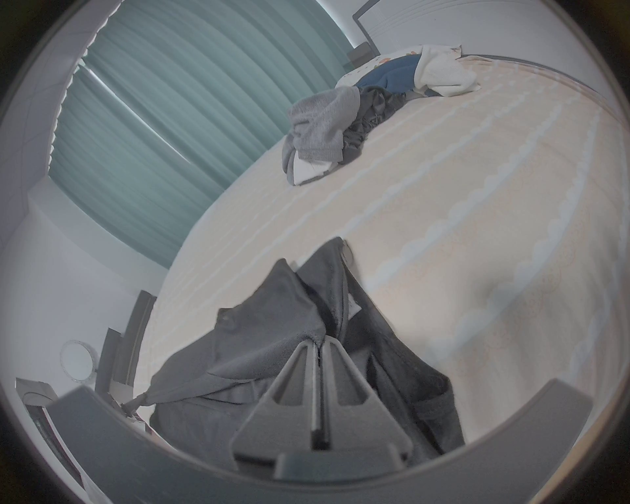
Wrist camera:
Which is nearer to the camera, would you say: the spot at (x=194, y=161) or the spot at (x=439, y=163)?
spot at (x=439, y=163)
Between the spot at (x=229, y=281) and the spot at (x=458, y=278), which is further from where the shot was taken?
spot at (x=229, y=281)
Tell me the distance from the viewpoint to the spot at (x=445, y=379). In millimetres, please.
71
